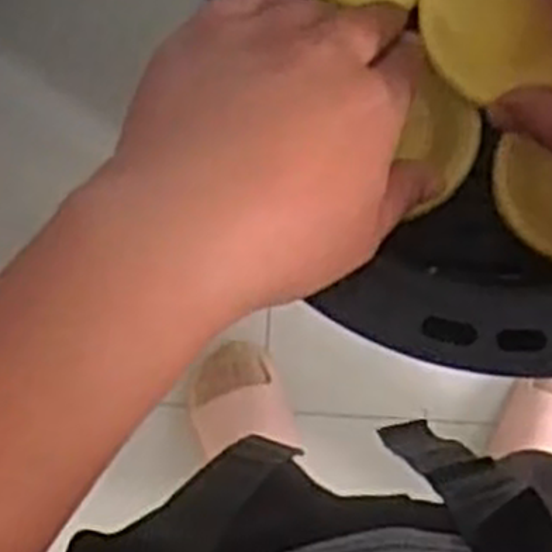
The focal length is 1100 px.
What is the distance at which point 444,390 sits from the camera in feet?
4.017

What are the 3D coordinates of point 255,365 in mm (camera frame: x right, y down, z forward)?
(-23, 100, 1232)

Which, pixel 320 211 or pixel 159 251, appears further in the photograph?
pixel 320 211

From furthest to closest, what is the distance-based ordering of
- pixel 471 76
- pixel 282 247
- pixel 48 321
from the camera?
pixel 471 76, pixel 282 247, pixel 48 321

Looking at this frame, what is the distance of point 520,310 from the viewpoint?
1.196 ft

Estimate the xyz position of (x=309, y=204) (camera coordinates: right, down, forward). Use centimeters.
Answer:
(0.9, -2.0, 31.3)

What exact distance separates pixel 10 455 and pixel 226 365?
944 millimetres

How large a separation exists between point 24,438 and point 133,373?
0.031 metres

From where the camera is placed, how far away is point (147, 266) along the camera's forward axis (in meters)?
0.285

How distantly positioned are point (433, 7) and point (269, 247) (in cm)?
15.6

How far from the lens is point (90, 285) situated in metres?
0.280

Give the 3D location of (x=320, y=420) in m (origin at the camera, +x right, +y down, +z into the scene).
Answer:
(0.050, 0.164, 1.251)

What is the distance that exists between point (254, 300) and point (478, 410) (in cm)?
96.2

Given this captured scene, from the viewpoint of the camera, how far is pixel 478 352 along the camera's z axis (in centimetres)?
35.8

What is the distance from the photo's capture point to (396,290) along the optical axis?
365mm

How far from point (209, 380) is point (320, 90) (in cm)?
90.7

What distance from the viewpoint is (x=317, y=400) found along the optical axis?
4.106 feet

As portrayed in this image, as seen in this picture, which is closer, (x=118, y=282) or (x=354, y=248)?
(x=118, y=282)

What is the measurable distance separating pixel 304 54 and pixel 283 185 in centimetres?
4.9

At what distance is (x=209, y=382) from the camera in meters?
1.214

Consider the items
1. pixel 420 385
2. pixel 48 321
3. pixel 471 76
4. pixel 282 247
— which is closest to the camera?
pixel 48 321

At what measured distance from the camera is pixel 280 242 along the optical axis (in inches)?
12.13

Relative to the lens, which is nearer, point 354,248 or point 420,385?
point 354,248
